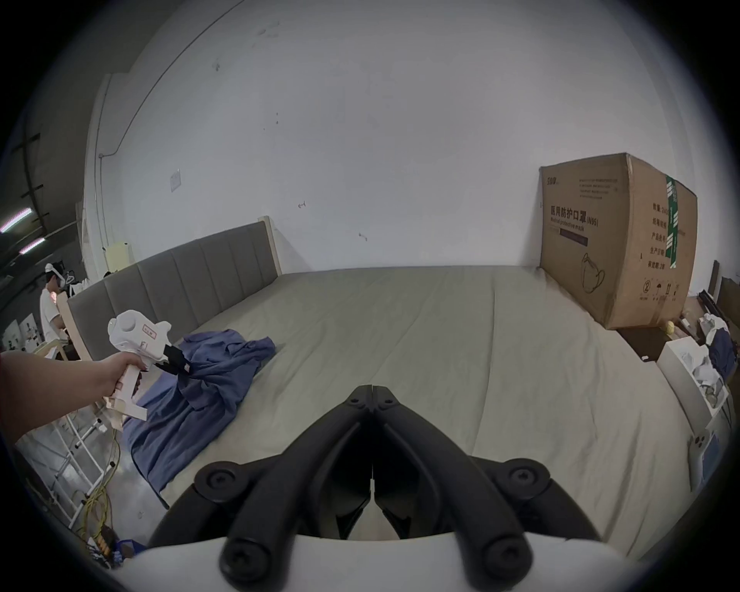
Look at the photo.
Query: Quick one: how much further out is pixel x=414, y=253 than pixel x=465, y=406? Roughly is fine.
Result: approximately 0.76 m
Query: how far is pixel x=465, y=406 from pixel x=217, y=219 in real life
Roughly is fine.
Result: approximately 1.82 m
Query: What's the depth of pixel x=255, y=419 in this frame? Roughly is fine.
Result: approximately 0.34 m
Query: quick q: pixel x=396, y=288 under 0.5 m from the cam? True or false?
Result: false
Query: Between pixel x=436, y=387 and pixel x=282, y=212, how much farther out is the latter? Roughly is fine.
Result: approximately 0.80 m
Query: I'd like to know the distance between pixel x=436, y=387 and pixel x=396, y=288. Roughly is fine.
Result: approximately 0.51 m
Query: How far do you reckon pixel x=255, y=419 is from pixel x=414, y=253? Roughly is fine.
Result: approximately 0.97 m
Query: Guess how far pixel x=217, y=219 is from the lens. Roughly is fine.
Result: approximately 1.33 m
